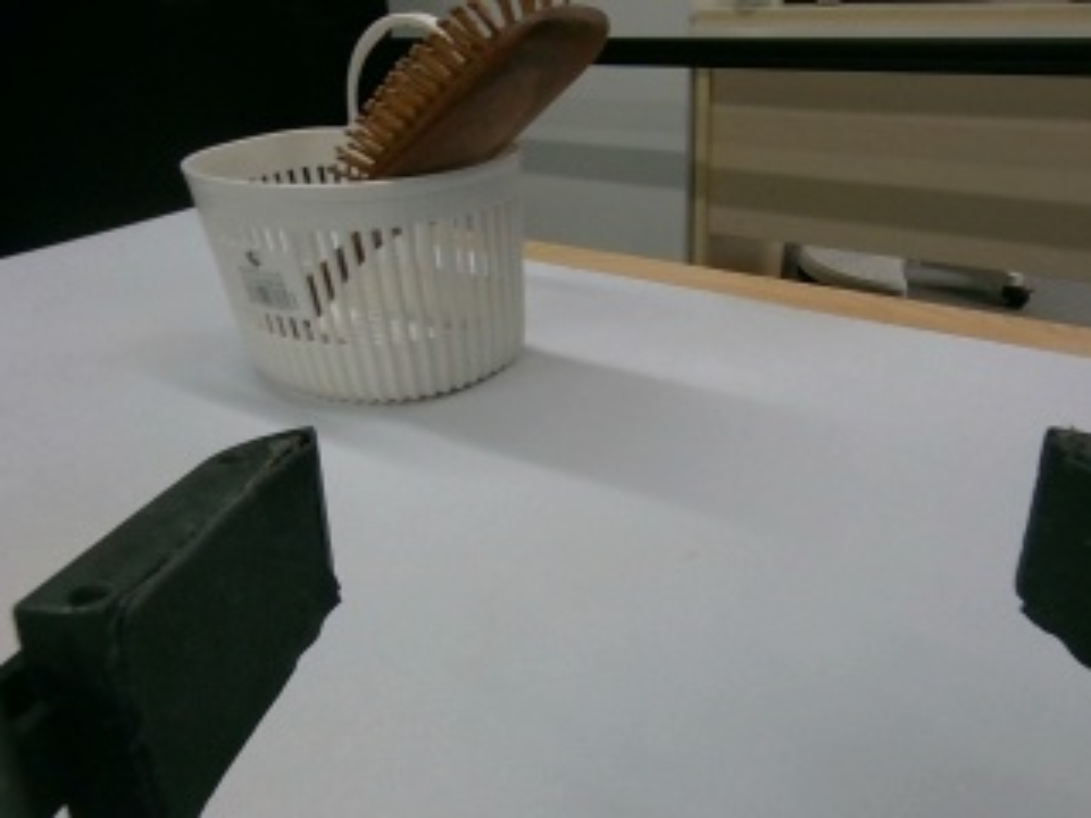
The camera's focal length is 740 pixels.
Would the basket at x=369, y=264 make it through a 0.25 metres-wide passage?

yes

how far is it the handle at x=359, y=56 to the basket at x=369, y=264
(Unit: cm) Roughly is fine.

14 centimetres

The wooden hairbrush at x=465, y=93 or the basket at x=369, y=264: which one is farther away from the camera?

the basket

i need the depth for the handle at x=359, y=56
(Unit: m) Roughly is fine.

0.37 metres

